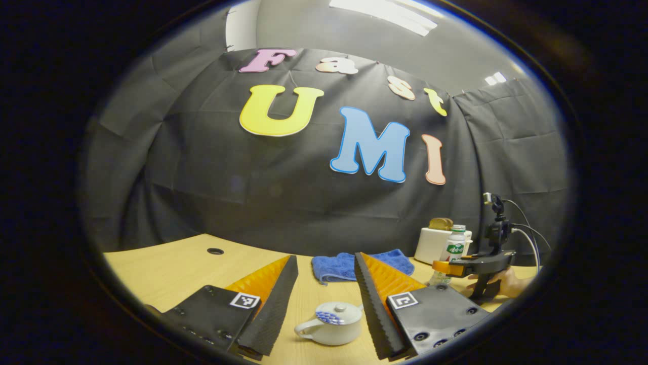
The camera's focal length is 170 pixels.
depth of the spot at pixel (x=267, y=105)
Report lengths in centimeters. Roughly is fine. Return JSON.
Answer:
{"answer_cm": 57}
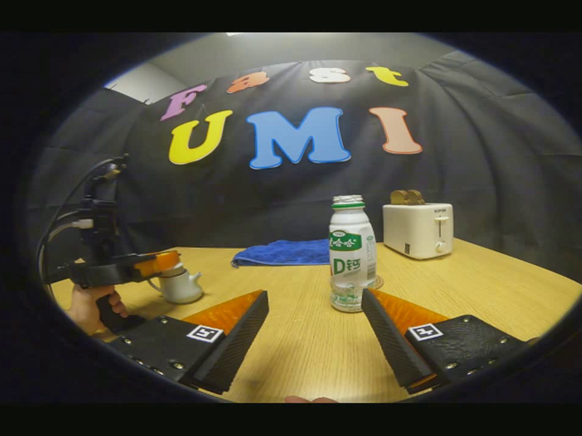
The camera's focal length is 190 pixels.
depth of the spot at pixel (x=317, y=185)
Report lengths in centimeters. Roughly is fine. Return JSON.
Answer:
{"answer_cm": 60}
